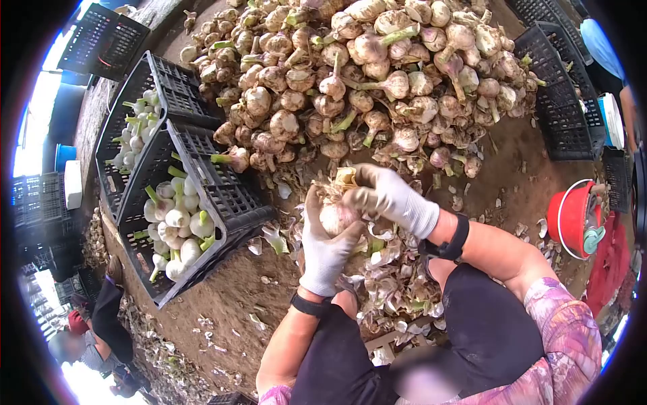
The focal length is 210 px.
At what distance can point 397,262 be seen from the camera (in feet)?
1.624

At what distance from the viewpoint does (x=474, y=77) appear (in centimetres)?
27.7

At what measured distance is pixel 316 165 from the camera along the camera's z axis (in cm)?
49.0

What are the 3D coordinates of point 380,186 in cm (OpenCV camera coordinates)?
(6.6, -1.7, 27.9)

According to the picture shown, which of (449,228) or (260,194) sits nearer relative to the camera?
(449,228)

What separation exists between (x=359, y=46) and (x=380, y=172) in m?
0.209

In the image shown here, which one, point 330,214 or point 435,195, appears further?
point 435,195

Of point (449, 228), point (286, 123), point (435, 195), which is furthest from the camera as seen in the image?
point (435, 195)

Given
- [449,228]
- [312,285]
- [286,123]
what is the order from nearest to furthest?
1. [449,228]
2. [312,285]
3. [286,123]

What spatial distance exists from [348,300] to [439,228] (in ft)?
0.948

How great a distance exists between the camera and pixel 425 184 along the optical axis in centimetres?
46.3

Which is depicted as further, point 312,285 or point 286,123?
point 286,123

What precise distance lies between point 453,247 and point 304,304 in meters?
0.228

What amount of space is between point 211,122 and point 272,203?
0.919 feet

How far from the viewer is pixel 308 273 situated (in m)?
0.290

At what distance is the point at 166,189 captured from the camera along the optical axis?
41.7cm

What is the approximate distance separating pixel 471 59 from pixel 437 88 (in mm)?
104

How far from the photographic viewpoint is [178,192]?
389 mm

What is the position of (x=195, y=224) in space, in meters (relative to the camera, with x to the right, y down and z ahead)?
(-0.321, 0.061, 0.409)

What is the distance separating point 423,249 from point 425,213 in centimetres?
8.9

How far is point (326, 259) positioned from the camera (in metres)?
0.275

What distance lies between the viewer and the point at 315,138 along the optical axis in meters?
0.421

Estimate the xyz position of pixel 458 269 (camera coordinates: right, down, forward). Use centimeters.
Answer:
(21.1, 11.8, 28.5)
